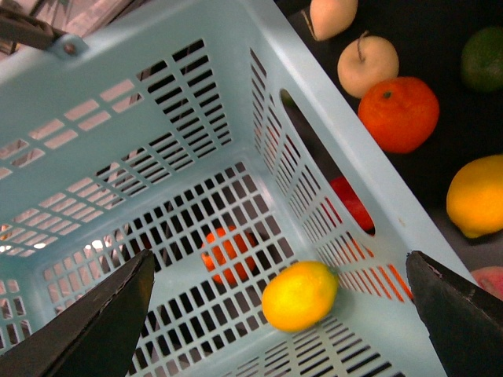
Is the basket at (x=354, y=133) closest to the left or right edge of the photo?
right
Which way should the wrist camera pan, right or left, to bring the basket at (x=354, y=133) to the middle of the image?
right
